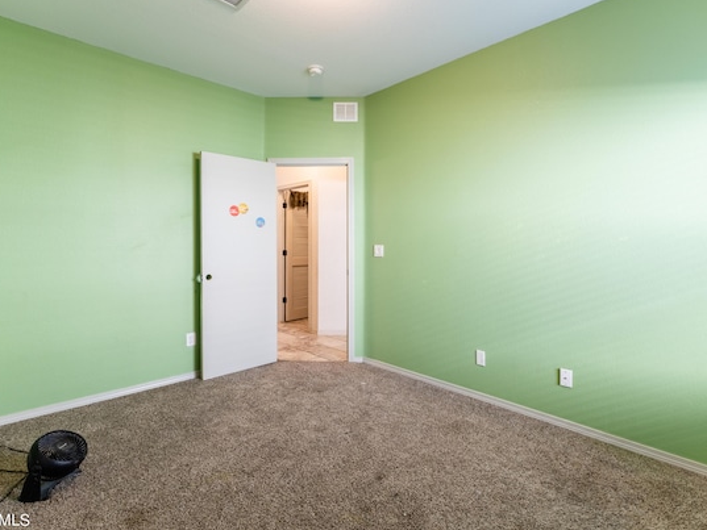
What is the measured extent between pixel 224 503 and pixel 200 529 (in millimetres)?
164

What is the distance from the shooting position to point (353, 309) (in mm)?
3735

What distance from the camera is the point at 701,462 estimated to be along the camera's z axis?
6.27ft

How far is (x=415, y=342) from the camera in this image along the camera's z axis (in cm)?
330

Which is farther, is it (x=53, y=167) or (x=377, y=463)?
(x=53, y=167)

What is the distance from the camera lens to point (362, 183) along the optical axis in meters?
3.67

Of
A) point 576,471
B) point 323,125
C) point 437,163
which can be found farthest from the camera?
point 323,125

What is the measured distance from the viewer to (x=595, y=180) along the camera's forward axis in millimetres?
2229

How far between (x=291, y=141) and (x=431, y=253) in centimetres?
182

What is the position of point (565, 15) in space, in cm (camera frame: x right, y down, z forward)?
(136, -160, 231)

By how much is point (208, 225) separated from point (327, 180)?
7.02 feet

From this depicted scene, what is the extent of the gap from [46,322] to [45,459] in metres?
1.28

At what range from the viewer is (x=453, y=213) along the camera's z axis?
9.76 feet

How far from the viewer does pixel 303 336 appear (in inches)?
193

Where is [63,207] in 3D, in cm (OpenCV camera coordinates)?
(-206, -41, 264)

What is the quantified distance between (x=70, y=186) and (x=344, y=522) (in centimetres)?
283

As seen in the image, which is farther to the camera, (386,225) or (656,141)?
(386,225)

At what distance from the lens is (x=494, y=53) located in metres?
2.68

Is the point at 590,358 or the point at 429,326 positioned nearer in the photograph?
the point at 590,358

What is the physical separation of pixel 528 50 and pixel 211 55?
2363 millimetres

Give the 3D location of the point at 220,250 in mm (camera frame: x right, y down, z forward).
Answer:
(-1196, -130, 3315)

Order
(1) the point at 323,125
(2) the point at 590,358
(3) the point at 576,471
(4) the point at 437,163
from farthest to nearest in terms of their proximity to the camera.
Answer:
1. (1) the point at 323,125
2. (4) the point at 437,163
3. (2) the point at 590,358
4. (3) the point at 576,471

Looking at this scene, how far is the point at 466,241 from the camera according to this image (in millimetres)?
2894
